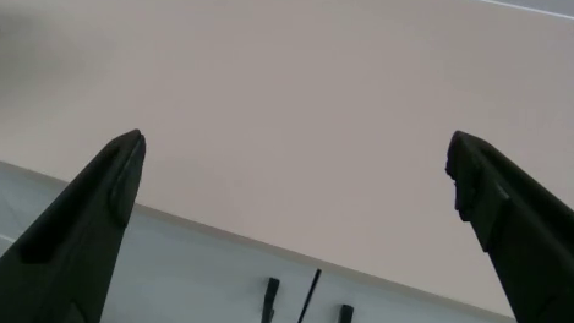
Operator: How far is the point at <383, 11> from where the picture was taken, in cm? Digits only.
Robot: 64.3
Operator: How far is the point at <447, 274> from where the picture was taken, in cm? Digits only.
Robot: 34.4
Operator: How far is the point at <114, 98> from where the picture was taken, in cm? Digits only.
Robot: 43.5
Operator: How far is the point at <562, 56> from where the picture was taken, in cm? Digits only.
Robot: 61.6
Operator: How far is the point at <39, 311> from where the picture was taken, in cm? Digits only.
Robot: 6.4
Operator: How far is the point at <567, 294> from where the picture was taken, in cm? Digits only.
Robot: 7.5
